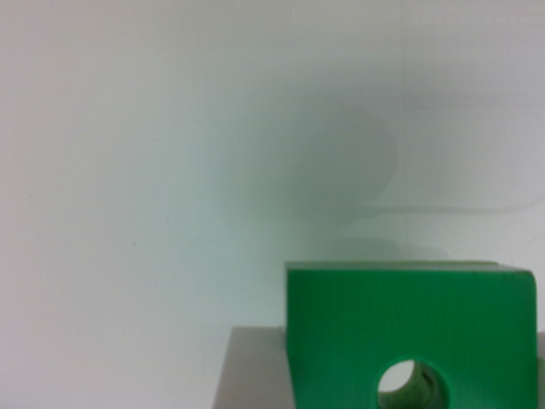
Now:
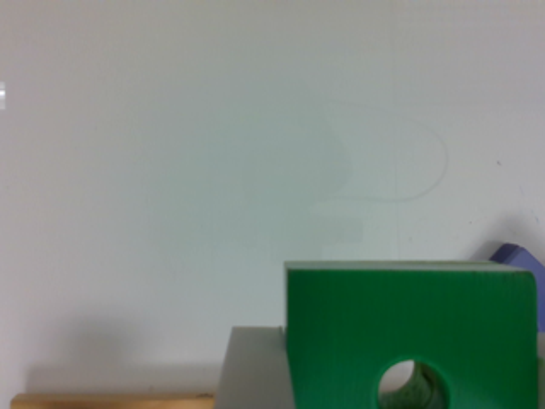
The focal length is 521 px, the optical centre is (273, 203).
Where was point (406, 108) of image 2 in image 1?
[513, 28]
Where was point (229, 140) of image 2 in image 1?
[184, 83]
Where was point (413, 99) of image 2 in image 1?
[525, 13]
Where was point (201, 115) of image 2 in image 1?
[133, 35]
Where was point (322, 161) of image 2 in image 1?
[358, 124]
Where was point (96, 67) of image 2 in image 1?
out of view
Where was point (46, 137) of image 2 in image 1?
out of view
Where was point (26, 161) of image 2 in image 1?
out of view
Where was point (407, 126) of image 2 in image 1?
[516, 63]
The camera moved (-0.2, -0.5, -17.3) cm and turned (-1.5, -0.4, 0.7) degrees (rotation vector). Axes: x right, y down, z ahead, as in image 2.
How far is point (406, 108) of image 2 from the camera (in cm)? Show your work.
Match in image 1: (513, 28)
Lens distortion: small
With the camera's turn undone = (513, 28) rotated by (1.5, 0.4, -0.7) degrees = (517, 9)
Disparity in x = 517 - 406 = 111 px
Pixels from centre = 517 - 273 = 244 px
Depth = (focal length * move right - pixels from centre * move ahead) / disparity = (521 * (-0.2) - 244 * (-17.3)) / 111 = (-104.2 - (-4221.2)) / 111 = 4117 / 111 = 37.1 cm
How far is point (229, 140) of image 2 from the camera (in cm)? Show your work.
Match in image 1: (184, 83)
Lens distortion: small
With the camera's turn undone = (184, 83) rotated by (1.5, 0.4, -0.7) degrees = (186, 70)
Disparity in y = 70 - 140 = -70 px
Pixels from centre = 70 - 203 = -133 px
Depth = (focal length * move down - pixels from centre * move ahead) / disparity = (521 * (-0.5) - (-133) * (-17.3)) / (-70) = (-260.5 - 2300.9) / (-70) = -2561.4 / (-70) = 36.6 cm
